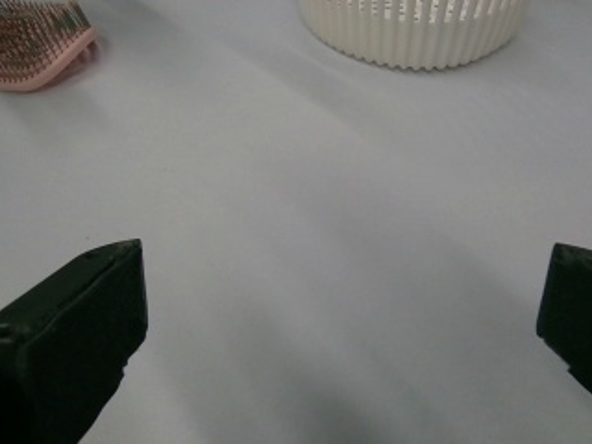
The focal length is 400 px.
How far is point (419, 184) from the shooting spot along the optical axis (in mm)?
190

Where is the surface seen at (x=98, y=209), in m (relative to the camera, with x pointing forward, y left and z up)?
(0.202, 0.099, 0.006)

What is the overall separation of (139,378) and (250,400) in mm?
44

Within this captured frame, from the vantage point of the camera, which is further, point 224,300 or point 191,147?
point 191,147

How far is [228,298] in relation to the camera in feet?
0.545

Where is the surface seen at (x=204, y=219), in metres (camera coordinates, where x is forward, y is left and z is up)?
(0.191, 0.043, 0.001)

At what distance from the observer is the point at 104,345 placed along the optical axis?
7.1 cm

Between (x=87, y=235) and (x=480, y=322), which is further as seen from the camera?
(x=87, y=235)

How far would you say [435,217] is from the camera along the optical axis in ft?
0.586

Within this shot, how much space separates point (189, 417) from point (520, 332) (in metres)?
0.123

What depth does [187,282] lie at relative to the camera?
173mm

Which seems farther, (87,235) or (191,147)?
(191,147)

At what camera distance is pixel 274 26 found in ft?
0.934

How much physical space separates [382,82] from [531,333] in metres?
0.158

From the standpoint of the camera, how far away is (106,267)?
0.074 metres

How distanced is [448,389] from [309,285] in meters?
0.063

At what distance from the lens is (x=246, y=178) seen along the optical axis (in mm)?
204

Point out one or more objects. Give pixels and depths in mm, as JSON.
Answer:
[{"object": "brush", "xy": [0, 43], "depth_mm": 273}]
